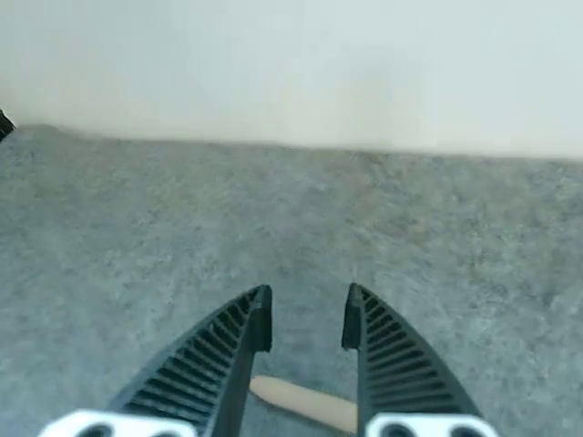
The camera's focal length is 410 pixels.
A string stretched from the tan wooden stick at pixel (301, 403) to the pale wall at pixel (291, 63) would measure 0.22m.
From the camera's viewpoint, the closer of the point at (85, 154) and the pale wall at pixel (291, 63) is the pale wall at pixel (291, 63).
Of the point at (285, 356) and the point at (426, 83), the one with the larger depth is the point at (426, 83).
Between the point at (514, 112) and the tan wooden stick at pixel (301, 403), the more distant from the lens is the point at (514, 112).
